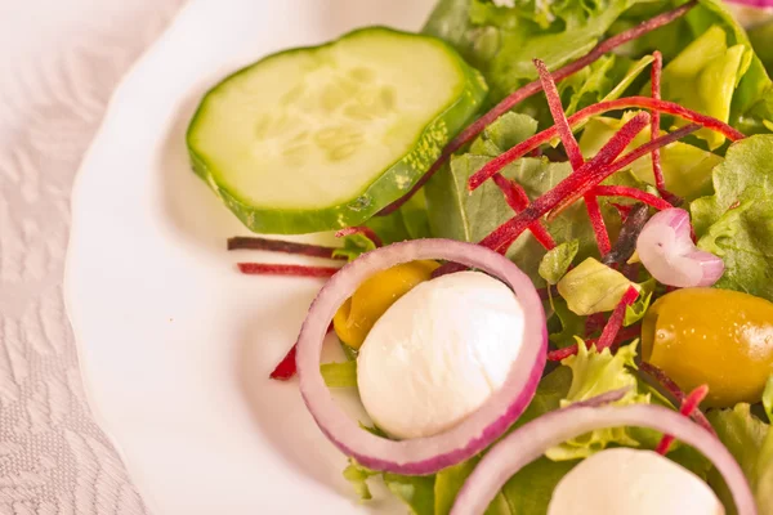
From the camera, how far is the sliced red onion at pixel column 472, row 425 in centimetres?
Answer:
Approx. 16.6 cm
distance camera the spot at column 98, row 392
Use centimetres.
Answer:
Approx. 17.9 cm
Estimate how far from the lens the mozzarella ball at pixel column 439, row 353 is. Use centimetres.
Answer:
Approx. 16.9 cm
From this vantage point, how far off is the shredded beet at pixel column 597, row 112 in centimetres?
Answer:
Approx. 19.6 cm
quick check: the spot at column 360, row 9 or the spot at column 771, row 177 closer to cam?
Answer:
The spot at column 771, row 177
